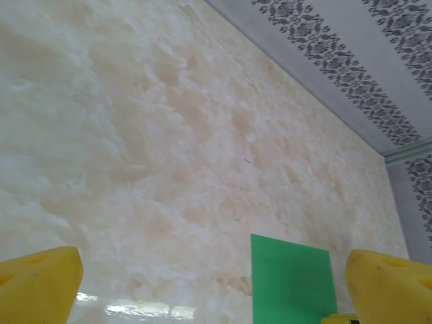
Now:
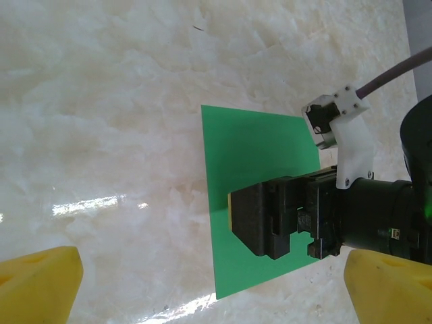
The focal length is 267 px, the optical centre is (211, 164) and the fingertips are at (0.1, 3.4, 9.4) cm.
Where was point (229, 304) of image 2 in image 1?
out of view
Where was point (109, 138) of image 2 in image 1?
[179, 225]
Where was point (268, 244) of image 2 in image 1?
out of view
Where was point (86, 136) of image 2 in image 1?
[165, 220]
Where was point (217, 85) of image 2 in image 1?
[255, 203]
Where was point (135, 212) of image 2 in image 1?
[184, 292]
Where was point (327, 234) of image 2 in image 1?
out of view
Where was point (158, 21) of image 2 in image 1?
[223, 151]
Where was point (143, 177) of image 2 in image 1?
[195, 263]
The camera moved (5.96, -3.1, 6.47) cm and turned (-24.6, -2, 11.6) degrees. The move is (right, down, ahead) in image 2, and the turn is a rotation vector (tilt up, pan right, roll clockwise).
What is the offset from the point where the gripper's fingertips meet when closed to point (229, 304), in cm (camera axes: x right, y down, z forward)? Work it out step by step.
Match in image 1: out of view, so can't triangulate
Depth ≈ 26.0 cm
Right of the camera ≈ 1.8 cm
Down from the camera ≈ 13.8 cm
Offset = (right, down, depth) − fingertips = (1.8, 13.8, 26.0) − (0.1, 3.4, 9.4) = (1.7, 10.4, 16.6) cm
Between the fingers? no
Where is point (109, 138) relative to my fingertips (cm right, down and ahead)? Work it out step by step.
Match in image 1: (179, 225)
Lens distortion: small
With the camera's turn undone = (179, 225) rotated by (24.6, 2, -11.6) degrees = (190, 114)
Shift in x = 190 − 109 = 81 px
Pixels from centre = 190 − 211 = -21 px
Depth = (focal length × move right − pixels from centre × move ahead) / shift = (267 × 5.96 − (-21) × 6.47) / 81 = (1591.32 − (-135.87)) / 81 = 1727.19 / 81 = 21.3 cm
Right of the camera = (x − centre x) × depth / focal length = (109 − 211) × 21.3 / 267 = -8.1 cm
Down from the camera = (y − centre y) × depth / focal length = (138 − 164) × 21.3 / 267 = -2.1 cm
Offset = (right, down, depth) − fingertips = (-8.1, -2.1, 21.3) − (0.1, 3.4, 9.4) = (-8.2, -5.5, 11.9) cm
Between the fingers? no
